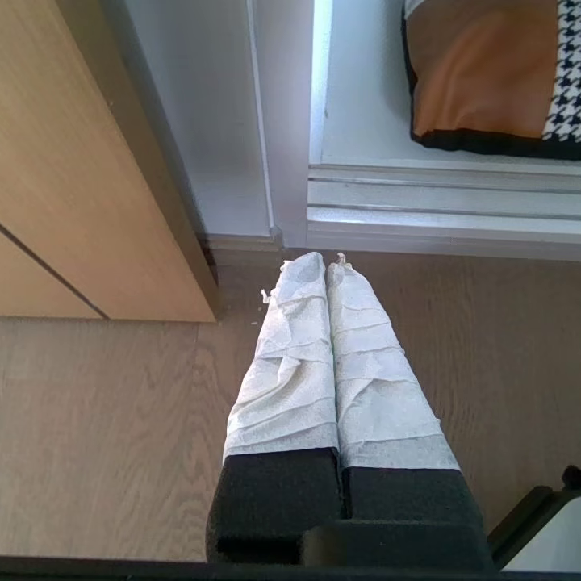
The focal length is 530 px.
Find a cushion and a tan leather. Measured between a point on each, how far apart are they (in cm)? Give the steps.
Cushion: pixel (565, 79), depth ≈ 65.0 cm
Tan leather: pixel (479, 41), depth ≈ 65.3 cm
Difference in the image plane ≈ 11.5 cm
Depth difference = 65.3 − 65.0 = 0.3 cm
Straight-line distance = √(difference in the image plane² + depth difference²) = √(11.5² + 0.3²) = 11.5 cm
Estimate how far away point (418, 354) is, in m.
0.745
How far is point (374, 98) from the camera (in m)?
0.806
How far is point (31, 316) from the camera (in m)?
0.741
